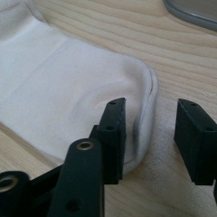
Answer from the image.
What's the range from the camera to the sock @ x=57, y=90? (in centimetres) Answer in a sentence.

Its depth is about 12.4 centimeters.

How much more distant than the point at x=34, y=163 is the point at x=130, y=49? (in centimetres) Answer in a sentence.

It's 4.0 centimeters deeper.

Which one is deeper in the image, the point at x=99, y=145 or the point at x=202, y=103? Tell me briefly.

The point at x=202, y=103, I'd say.

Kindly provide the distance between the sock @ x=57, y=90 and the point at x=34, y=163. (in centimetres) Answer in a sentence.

I'd say 4.3 centimeters.

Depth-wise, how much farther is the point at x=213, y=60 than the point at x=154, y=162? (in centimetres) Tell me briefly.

Around 2.7 centimeters deeper.

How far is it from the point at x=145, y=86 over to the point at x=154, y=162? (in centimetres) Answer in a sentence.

I'd say 4.2 centimeters.

